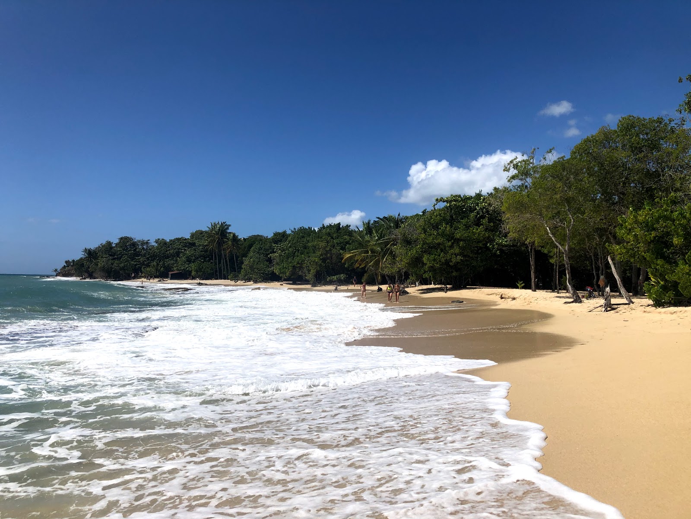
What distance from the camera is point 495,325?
13.8 meters

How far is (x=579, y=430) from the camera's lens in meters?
4.06

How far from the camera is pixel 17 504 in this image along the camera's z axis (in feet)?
10.8

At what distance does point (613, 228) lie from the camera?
20.7 m

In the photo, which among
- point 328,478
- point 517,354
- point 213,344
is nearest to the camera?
point 328,478

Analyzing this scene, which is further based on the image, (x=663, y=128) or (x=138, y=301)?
(x=138, y=301)

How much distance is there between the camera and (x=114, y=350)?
10.4 m

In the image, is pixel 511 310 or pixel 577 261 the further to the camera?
pixel 577 261

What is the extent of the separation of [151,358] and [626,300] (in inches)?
710

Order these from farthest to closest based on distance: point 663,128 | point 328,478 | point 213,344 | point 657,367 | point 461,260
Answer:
point 461,260 → point 663,128 → point 213,344 → point 657,367 → point 328,478

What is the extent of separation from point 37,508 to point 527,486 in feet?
13.2

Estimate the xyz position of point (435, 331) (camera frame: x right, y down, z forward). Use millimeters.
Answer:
(3012, 2431, 12938)

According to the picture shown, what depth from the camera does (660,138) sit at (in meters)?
18.8

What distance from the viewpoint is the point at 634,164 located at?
18922 mm

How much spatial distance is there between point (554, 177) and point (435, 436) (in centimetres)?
1946

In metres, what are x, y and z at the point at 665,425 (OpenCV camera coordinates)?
(3.30, 1.71, 3.97)

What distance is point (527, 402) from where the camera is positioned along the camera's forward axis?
520 centimetres

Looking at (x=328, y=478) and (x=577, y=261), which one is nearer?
(x=328, y=478)

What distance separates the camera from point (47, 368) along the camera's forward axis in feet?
27.7

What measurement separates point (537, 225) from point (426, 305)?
26.0 feet

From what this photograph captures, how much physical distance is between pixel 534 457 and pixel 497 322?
11.9 m

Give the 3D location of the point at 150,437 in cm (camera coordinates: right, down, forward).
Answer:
(-234, 214, 461)

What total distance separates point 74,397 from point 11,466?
2510mm
